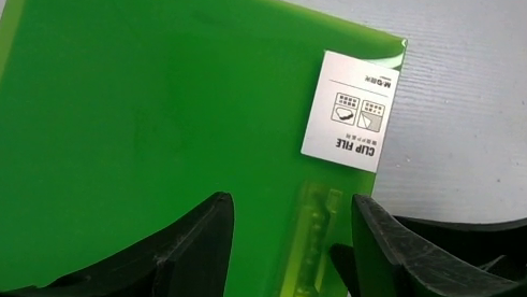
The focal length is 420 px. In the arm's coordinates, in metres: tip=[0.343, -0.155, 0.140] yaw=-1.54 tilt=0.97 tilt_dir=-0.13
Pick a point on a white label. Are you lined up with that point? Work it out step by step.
White label: pixel (355, 89)
Going straight down, the gripper lands at: (255, 193)
Offset right in the image ≈ 0.068 m
Offset up in the image ≈ 0.070 m
Image right, in the arm's axes = (cos(yaw), sin(yaw)) = (cos(-1.54), sin(-1.54)) = (0.031, -1.000)
Image up, in the arm's axes = (-sin(yaw), cos(yaw)) = (1.000, 0.031)
Move = offset right · image right + offset up · image up = 0.068 · (0.031, -1.000) + 0.070 · (1.000, 0.031) = (0.072, -0.066) m
Goal = tip + move = (0.343, -0.155) + (0.072, -0.066) = (0.415, -0.221) m
Length of the move = √(0.072² + (-0.066)²) = 0.098 m
Lined up (within 0.02 m)? 0.098 ≥ 0.02, so no
